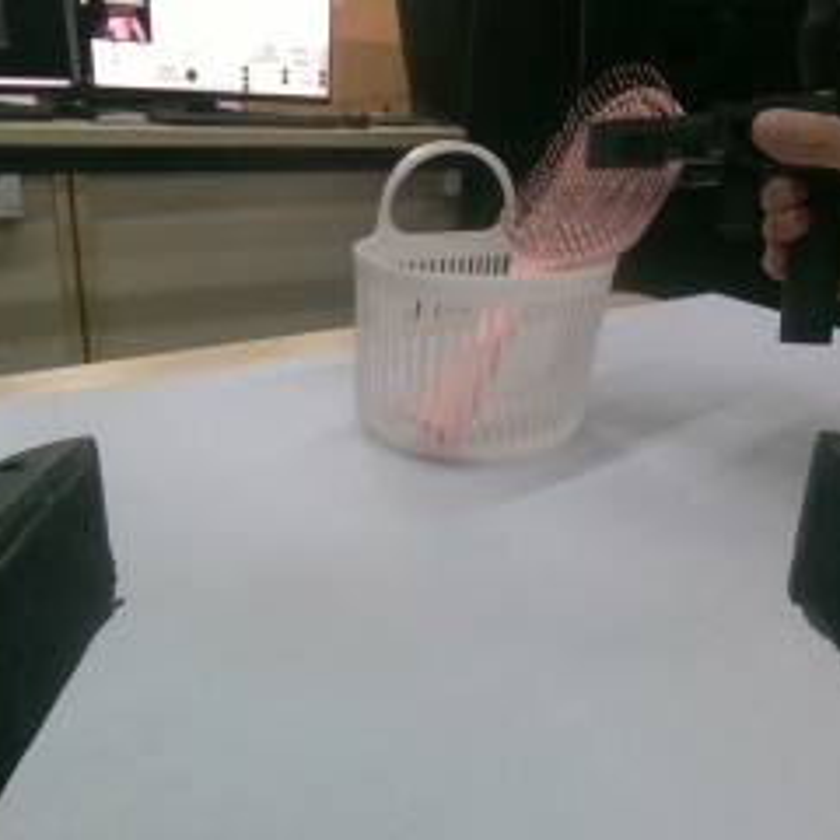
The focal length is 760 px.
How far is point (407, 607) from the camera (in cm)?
26.6
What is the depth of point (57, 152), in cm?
134.2
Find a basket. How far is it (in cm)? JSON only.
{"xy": [481, 341], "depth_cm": 33.7}
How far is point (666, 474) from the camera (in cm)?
37.0
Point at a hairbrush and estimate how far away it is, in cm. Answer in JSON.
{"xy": [568, 194], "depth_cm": 37.8}
